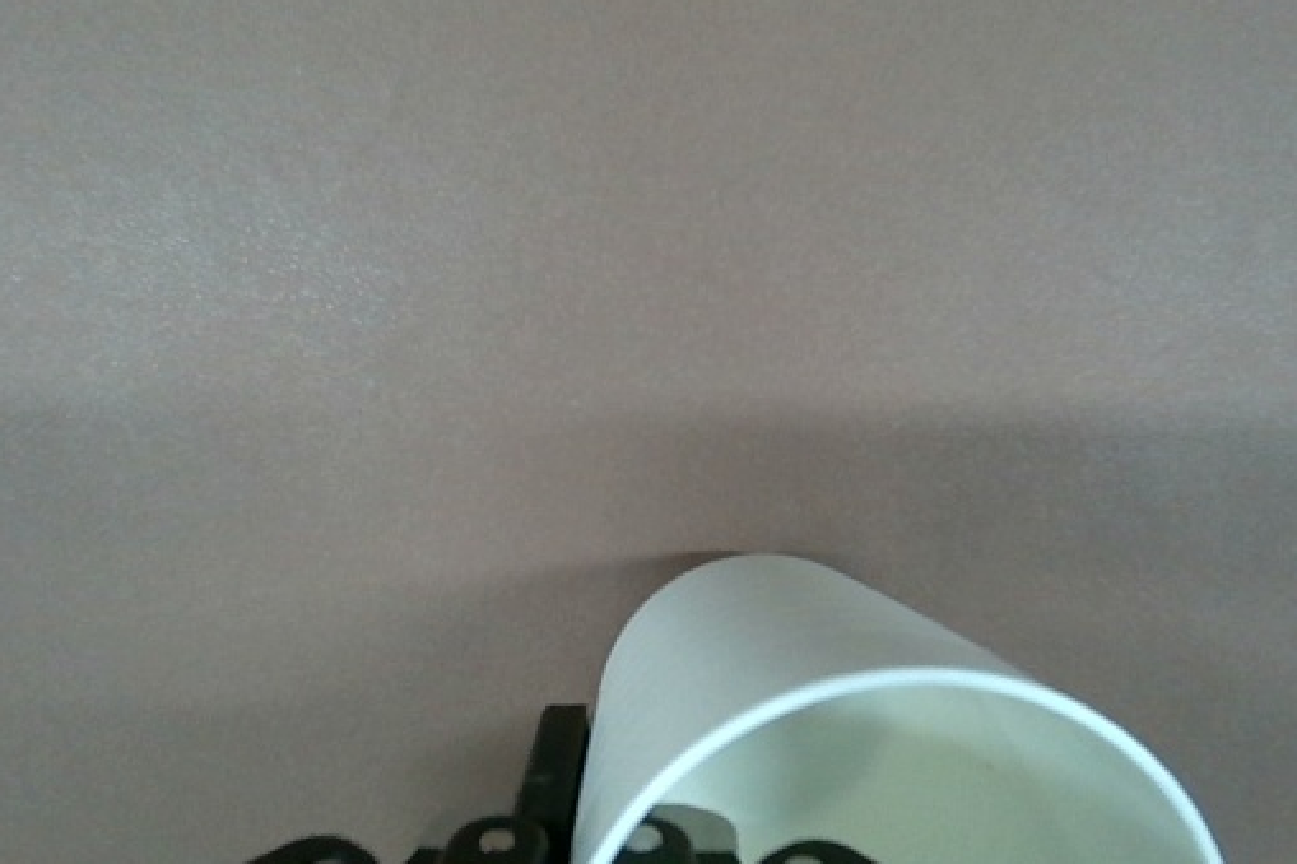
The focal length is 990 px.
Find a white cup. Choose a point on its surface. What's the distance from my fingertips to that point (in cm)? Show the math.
Where the fingertips would meet: at (593, 802), depth ≈ 16.4 cm
White cup: at (781, 699), depth ≈ 11.1 cm
Forward = object depth − fingertip depth = 11.1 − 16.4 = -5.3 cm
Right of the fingertips ≈ 2.4 cm
Down from the fingertips ≈ -3.2 cm
Straight-line distance = √(forward² + right² + down²) = √((-5.3)² + 2.4² + (-3.2)²) = 6.6 cm
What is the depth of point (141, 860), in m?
0.187
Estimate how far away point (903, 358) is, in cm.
18.5
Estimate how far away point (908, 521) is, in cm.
18.7
